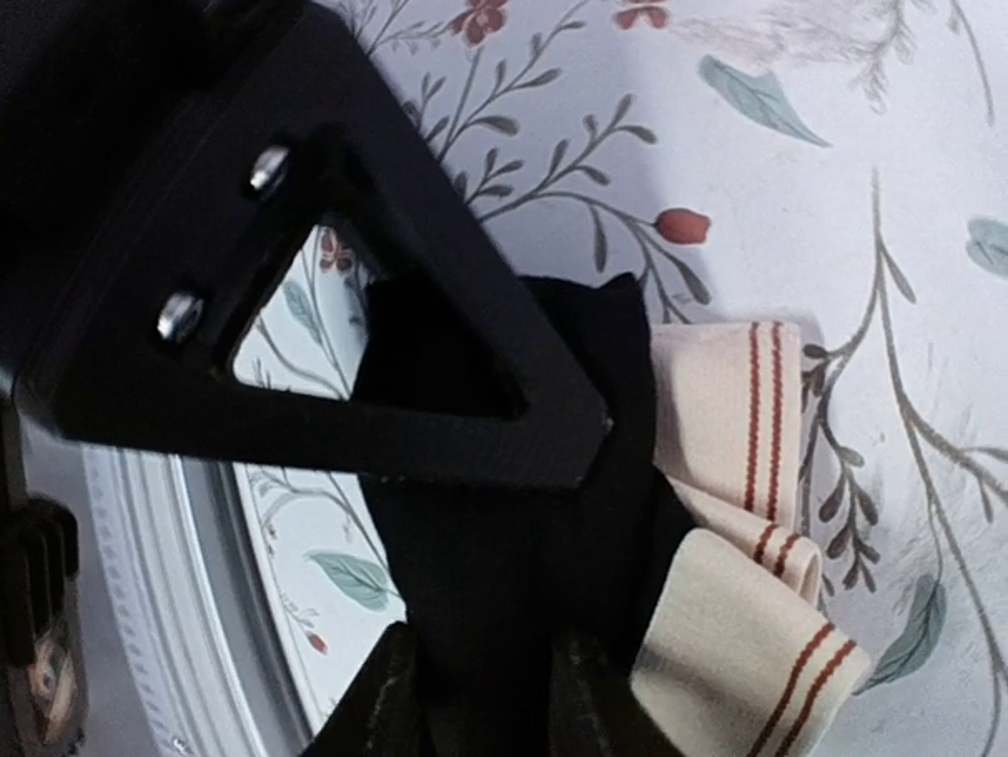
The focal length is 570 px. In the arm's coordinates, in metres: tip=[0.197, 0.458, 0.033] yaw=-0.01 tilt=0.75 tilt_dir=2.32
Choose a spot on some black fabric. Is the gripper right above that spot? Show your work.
Black fabric: pixel (496, 569)
Spot straight below the gripper: (486, 643)
Gap right in the picture ≈ 0.004 m
Gap up in the picture ≈ 0.016 m
Picture right, in the arm's axes = (cos(yaw), sin(yaw)) = (cos(-0.01), sin(-0.01)) = (1.000, -0.010)
Picture up, in the arm's axes = (-sin(yaw), cos(yaw)) = (0.010, 1.000)
Move = gap right × picture right + gap up × picture up = 0.004 × (1.000, -0.010) + 0.016 × (0.010, 1.000) = (0.004, 0.016) m
Goal = tip + move = (0.197, 0.458) + (0.004, 0.016) = (0.201, 0.474) m
Distance to move = √(0.004² + 0.016²) = 0.016 m
Lined up (within 0.02 m)? 0.016 < 0.02, so yes
